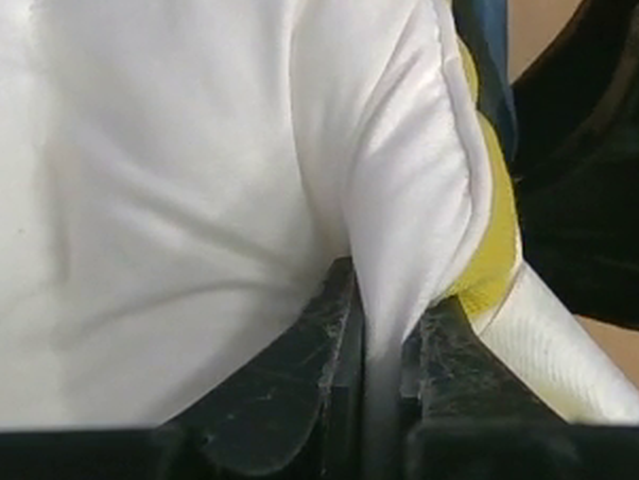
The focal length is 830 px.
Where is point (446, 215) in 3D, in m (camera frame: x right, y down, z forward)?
(0.019, -0.004, 0.121)

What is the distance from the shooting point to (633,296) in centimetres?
25.0

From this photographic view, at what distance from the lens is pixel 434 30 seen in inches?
5.58

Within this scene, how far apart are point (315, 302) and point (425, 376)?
0.03 m

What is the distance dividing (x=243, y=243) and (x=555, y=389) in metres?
0.06

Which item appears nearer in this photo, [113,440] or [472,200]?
[113,440]

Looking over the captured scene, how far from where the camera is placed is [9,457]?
3.6 cm

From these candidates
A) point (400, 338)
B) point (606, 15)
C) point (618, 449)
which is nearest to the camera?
point (618, 449)

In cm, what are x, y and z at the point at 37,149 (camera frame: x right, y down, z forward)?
(-5.7, -1.9, 17.8)

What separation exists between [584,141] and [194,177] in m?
0.12

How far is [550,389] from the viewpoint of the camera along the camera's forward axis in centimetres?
13.4

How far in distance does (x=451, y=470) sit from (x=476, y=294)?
0.09 m

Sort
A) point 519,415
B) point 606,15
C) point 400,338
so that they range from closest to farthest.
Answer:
point 519,415 < point 400,338 < point 606,15

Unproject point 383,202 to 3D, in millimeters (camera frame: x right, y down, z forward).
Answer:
(10, -6, 125)

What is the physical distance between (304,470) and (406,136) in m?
0.08

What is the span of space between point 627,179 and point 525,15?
16.8cm

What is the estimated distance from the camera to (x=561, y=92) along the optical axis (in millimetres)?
286

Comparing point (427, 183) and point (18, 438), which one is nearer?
point (18, 438)

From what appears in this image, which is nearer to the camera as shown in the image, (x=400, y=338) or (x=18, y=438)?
(x=18, y=438)

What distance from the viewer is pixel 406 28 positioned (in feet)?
0.47

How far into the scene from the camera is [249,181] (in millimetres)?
152

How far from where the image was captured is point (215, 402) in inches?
3.50

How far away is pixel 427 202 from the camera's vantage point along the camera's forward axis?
123 mm
